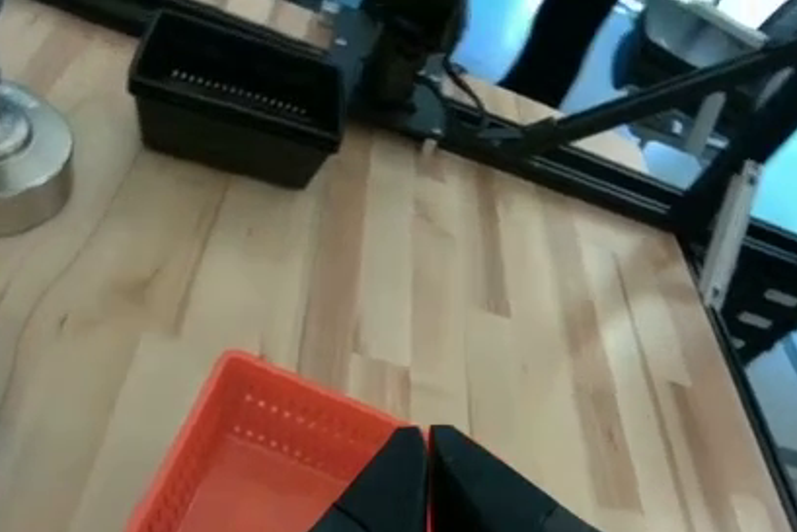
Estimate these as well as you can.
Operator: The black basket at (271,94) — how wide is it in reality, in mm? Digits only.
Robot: 164
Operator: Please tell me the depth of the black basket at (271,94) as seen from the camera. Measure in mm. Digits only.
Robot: 561
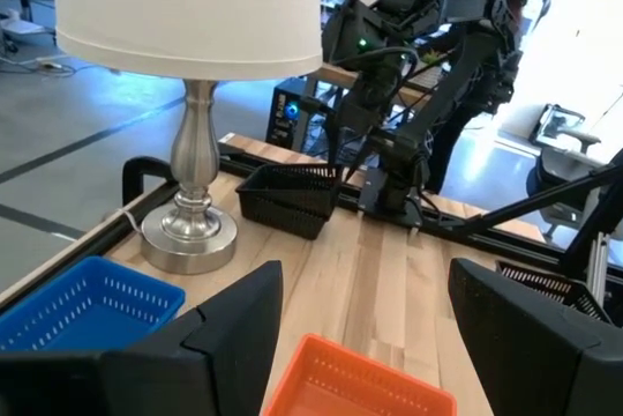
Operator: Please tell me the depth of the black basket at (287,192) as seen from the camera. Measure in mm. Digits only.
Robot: 600
